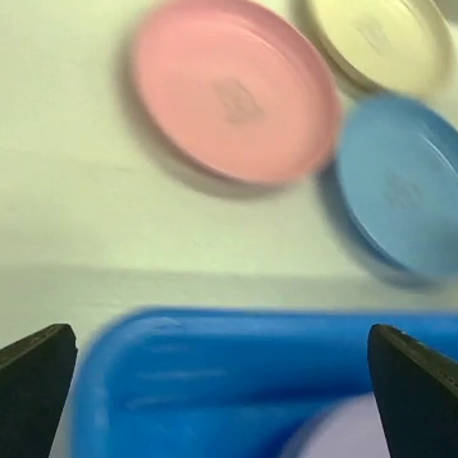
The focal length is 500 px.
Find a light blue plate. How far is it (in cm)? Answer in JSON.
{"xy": [416, 191], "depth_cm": 52.1}
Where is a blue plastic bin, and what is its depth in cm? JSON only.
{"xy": [191, 398], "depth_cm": 34.2}
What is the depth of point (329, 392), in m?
0.396
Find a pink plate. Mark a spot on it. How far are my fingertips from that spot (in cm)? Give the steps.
Where the fingertips would meet: pixel (228, 335), depth ~ 14.9 cm
Pink plate: pixel (232, 82), depth ~ 46.4 cm
Forward = object depth - fingertip depth = 46.4 - 14.9 = 31.5 cm
Right of the fingertips ~ -0.9 cm
Down from the fingertips ~ -20.1 cm
Total distance = sqrt(forward**2 + right**2 + down**2) = sqrt(31.5**2 + (-0.9)**2 + (-20.1)**2) = 37.4 cm
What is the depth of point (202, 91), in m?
0.448
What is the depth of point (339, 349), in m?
0.303
